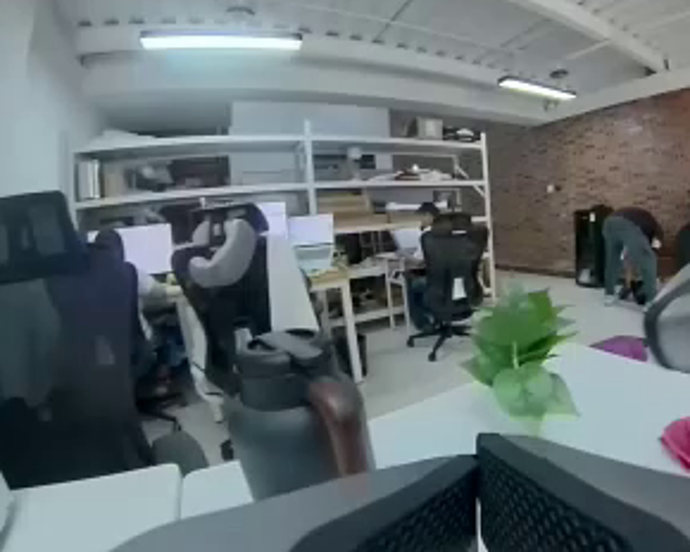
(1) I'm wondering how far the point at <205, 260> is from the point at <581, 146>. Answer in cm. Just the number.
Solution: 492
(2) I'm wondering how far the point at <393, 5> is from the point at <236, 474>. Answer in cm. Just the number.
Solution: 338
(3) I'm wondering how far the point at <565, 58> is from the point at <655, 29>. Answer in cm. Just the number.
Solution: 111
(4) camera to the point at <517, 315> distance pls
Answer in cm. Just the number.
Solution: 36
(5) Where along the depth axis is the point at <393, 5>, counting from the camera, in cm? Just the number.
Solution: 265
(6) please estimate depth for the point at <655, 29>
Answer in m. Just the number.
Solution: 2.17
